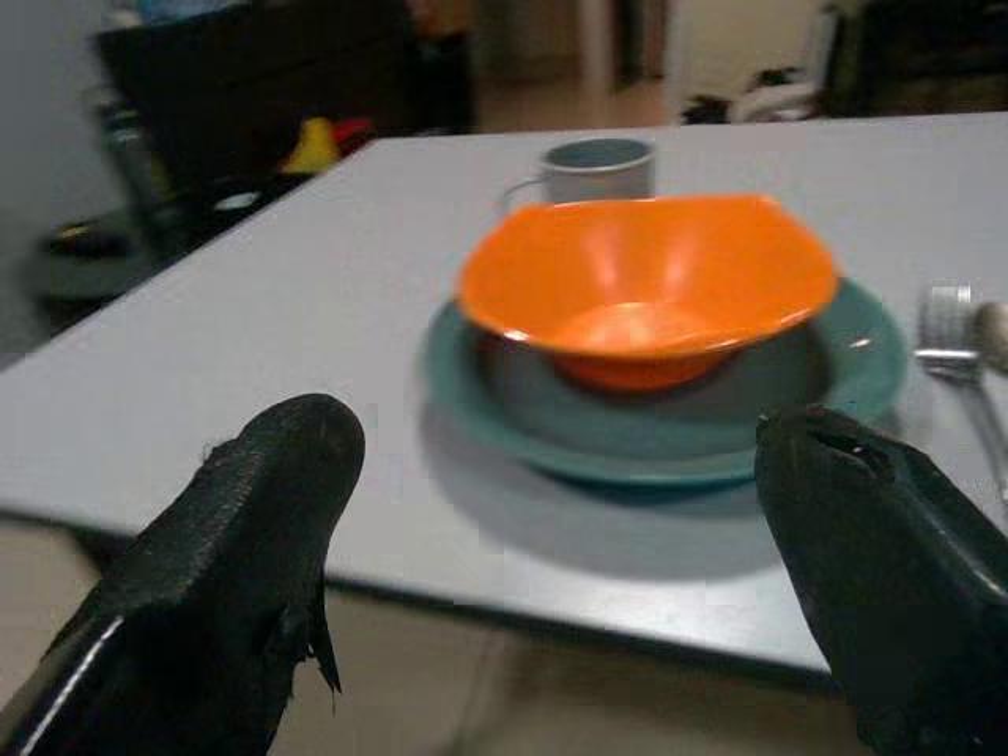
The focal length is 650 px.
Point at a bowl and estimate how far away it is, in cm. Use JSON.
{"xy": [641, 292], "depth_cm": 38.3}
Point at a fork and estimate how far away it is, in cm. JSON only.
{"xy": [947, 353], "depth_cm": 32.3}
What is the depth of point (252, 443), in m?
0.08
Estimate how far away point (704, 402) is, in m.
0.32
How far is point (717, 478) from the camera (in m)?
0.23
